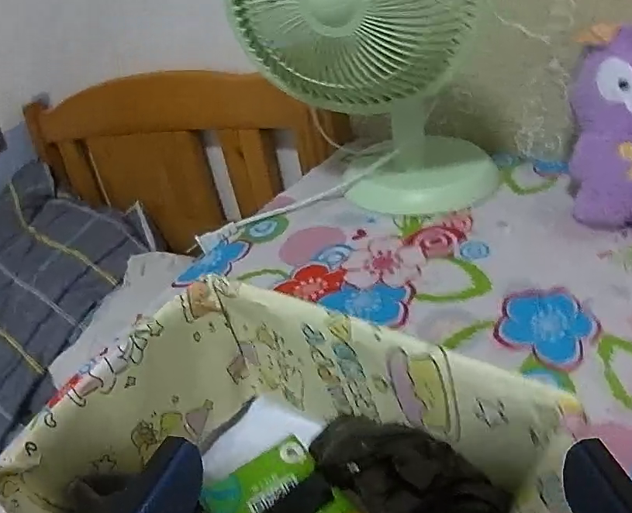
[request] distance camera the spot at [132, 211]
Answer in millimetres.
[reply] Looks like 980 millimetres.
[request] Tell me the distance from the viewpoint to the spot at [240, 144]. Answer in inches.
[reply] I'd estimate 29.6 inches.
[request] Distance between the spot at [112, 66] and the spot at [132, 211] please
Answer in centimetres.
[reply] Close to 31.3 centimetres.
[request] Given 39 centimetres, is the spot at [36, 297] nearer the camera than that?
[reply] No.
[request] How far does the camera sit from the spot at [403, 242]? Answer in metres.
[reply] That's 0.422 metres.
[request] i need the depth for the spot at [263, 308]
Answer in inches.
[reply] Approximately 9.0 inches.
